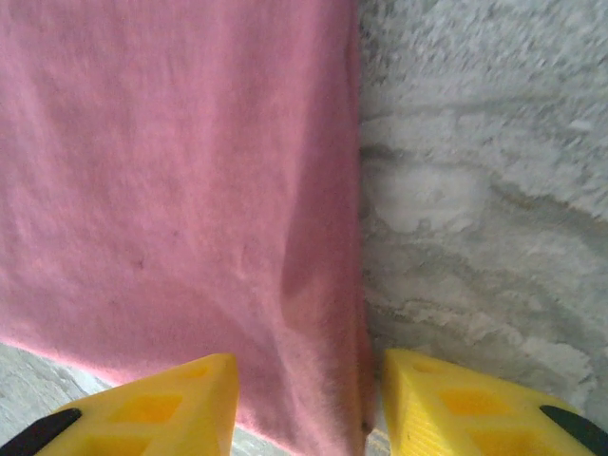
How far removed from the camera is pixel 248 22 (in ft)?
0.28

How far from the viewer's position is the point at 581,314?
0.07m

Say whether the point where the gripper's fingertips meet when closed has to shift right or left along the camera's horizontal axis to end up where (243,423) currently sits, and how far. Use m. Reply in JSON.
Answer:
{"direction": "left", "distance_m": 0.020}

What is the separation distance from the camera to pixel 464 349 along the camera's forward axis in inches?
3.33

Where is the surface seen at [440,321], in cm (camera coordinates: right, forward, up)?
(3.1, 8.6, -2.2)

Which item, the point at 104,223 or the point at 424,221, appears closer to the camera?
the point at 424,221

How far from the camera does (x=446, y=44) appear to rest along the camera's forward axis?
73mm

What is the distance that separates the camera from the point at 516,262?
7.6 cm

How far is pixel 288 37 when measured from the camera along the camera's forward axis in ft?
0.28

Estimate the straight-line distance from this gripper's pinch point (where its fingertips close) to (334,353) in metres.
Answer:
0.007

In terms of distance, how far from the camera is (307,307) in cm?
9.5

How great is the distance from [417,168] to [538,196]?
0.02 meters

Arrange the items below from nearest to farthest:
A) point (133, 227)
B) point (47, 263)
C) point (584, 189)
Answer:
point (584, 189) → point (133, 227) → point (47, 263)

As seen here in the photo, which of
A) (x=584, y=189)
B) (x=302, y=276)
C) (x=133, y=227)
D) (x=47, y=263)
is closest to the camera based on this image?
(x=584, y=189)

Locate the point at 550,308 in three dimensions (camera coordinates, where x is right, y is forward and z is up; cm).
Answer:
(5.0, 7.5, -1.6)

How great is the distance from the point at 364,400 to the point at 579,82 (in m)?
0.09

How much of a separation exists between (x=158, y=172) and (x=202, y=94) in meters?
0.03

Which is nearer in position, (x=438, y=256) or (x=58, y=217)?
(x=438, y=256)

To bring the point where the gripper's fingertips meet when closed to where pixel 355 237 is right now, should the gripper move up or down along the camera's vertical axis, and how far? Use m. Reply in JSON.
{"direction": "up", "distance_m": 0.033}

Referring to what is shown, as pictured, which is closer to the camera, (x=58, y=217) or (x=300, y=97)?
(x=300, y=97)

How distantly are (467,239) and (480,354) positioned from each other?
27 millimetres

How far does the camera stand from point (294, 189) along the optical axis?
9.2cm

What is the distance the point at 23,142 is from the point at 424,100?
13.7 centimetres

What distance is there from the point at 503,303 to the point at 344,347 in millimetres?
38

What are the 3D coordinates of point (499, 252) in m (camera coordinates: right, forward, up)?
(0.040, 0.077, -0.005)

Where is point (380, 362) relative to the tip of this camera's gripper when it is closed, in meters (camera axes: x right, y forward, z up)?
(0.018, 0.002, 0.001)

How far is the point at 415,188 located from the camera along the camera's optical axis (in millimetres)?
82
